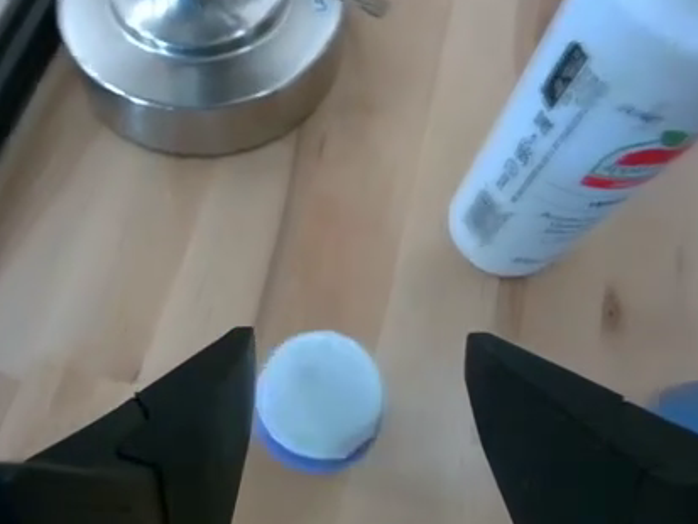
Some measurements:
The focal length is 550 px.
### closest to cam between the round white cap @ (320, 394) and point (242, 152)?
The round white cap @ (320, 394).

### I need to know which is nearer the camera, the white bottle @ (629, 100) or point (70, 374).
The white bottle @ (629, 100).

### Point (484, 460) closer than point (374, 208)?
Yep.

